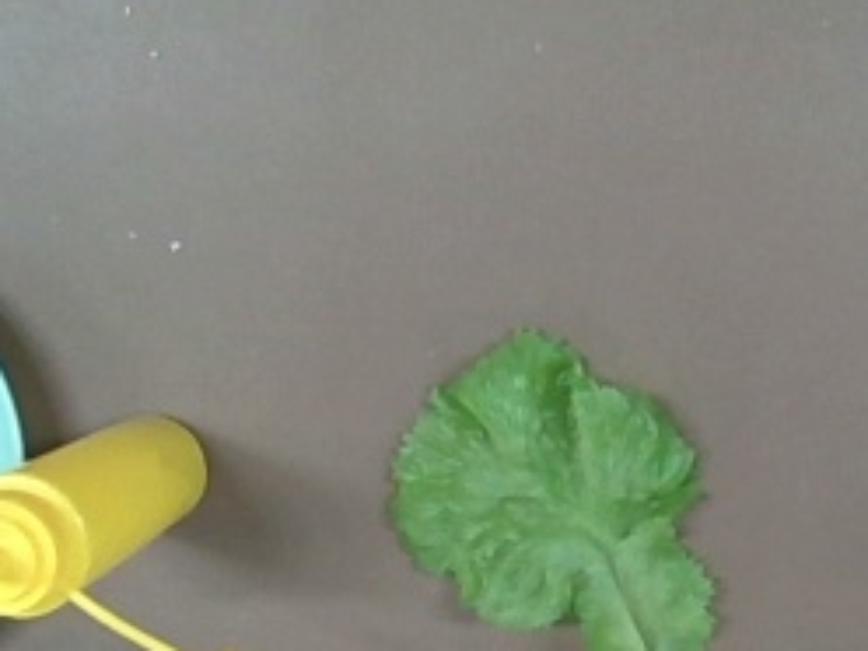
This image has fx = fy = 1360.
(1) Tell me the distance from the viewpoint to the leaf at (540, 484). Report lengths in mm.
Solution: 552 mm
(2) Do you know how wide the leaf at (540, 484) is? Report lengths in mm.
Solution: 142 mm
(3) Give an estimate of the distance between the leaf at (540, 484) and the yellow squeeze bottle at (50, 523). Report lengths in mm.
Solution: 202 mm
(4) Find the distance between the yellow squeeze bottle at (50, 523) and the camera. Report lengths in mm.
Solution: 418 mm
